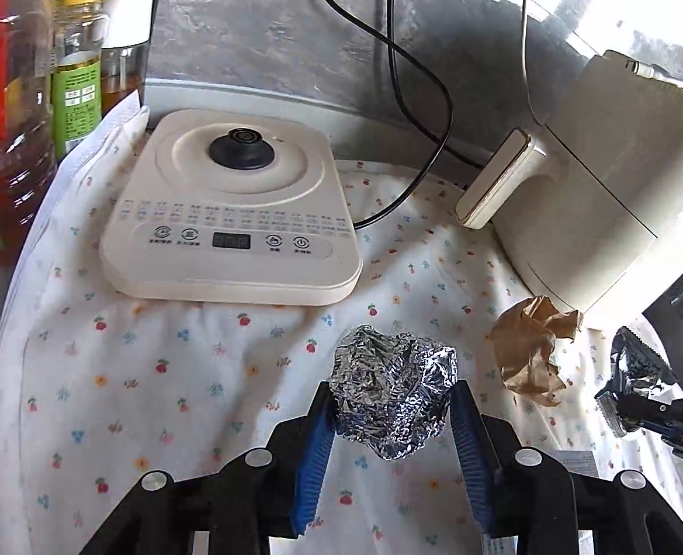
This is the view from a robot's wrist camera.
> nearer the camera? the crumpled foil ball at (x=392, y=394) or the flowered cloth at (x=169, y=394)
the crumpled foil ball
> nearer the camera? the spot at (x=463, y=91) or the spot at (x=219, y=163)
the spot at (x=219, y=163)
> nearer the camera? the spot at (x=228, y=548) or the spot at (x=291, y=361)
the spot at (x=228, y=548)
